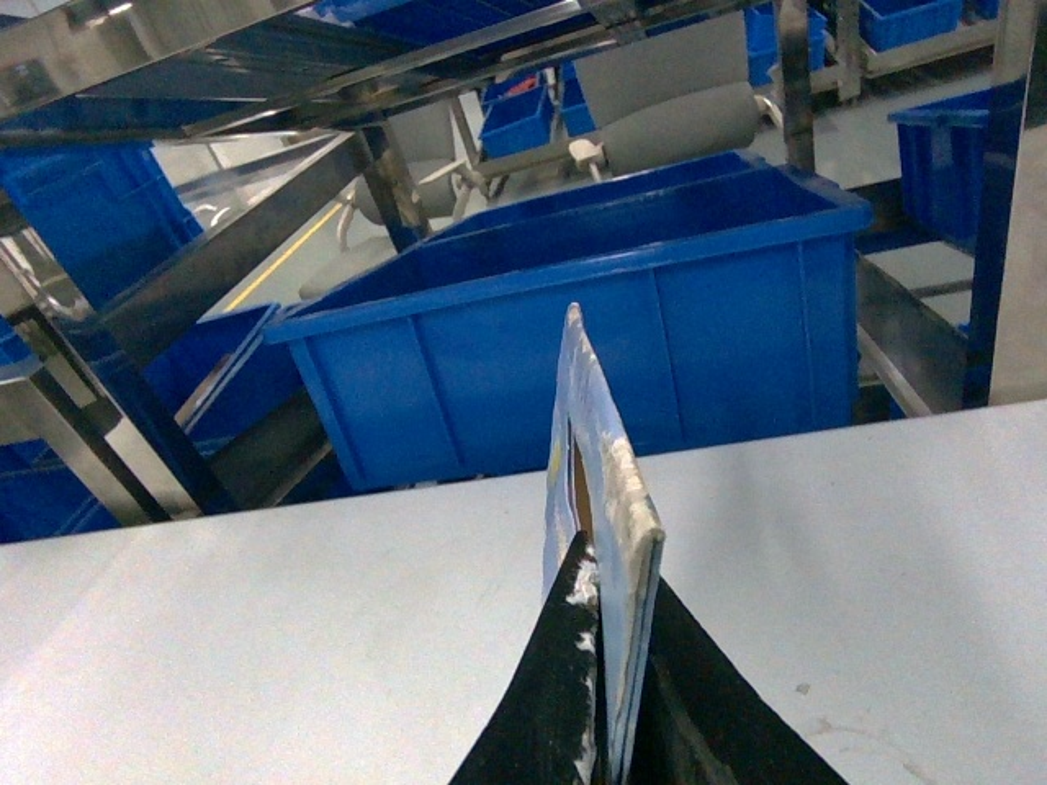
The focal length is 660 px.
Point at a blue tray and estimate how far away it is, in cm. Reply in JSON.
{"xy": [714, 285], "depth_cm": 46.1}
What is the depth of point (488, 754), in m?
0.061
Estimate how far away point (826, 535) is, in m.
0.363
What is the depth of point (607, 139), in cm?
155.4
